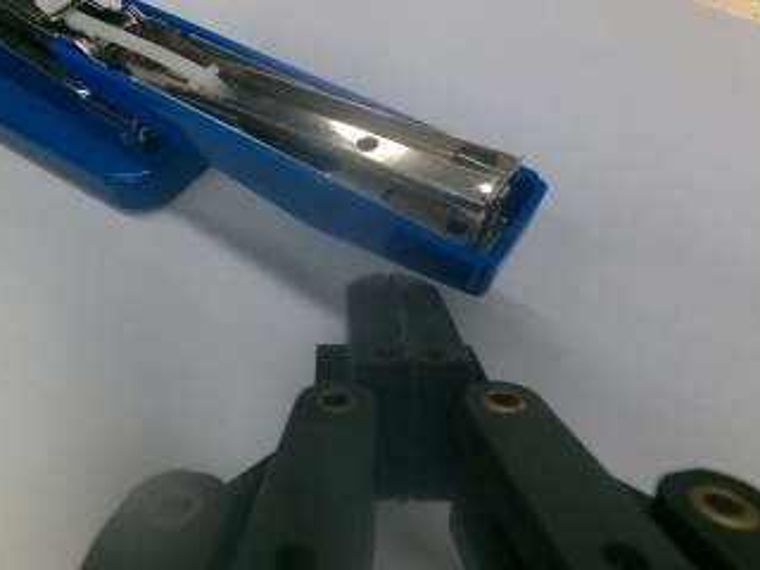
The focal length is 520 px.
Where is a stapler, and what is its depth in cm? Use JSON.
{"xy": [119, 93], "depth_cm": 11.8}
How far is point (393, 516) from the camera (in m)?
0.09
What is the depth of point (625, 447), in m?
0.10
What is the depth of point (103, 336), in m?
0.12
